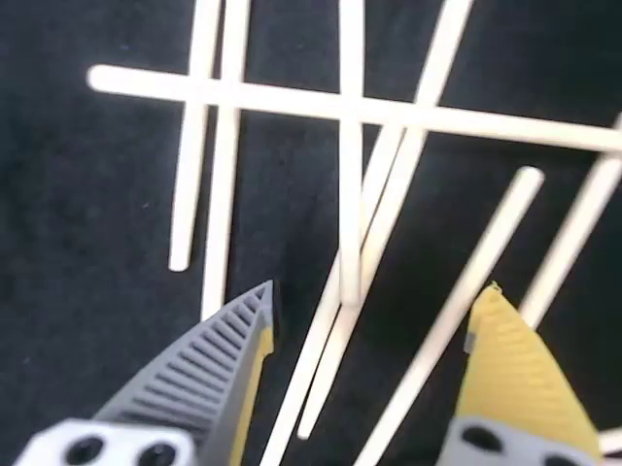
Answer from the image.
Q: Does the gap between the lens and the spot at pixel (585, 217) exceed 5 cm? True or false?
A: true
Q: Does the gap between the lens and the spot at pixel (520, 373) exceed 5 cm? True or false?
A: true
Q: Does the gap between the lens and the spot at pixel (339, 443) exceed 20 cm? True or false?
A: false
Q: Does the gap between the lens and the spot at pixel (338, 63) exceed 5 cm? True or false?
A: true
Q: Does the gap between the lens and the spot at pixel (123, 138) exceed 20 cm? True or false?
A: false
